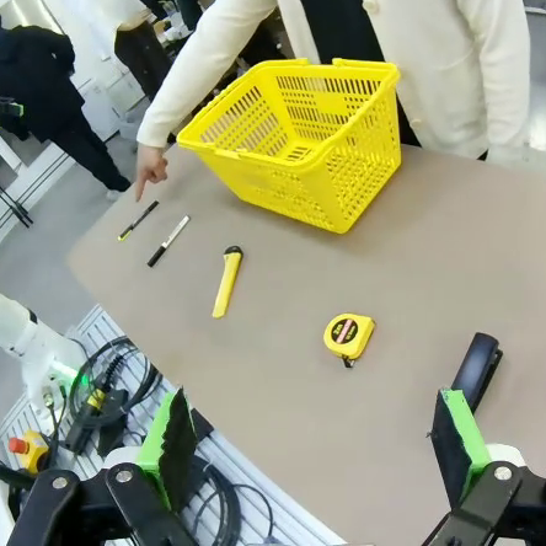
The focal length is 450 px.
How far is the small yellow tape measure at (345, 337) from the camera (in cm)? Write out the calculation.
Actual span ≈ 5.9 cm
Edge pixels: (337, 355), (357, 315)
Span in the image = √((357 − 337)² + (355 − 315)²) = 45 px
Depth = focal length × actual span / span in the image = 450 × 5.9 / 45 = 59.0 cm
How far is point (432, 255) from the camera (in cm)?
64.3
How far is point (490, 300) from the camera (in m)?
0.553
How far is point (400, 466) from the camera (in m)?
0.486
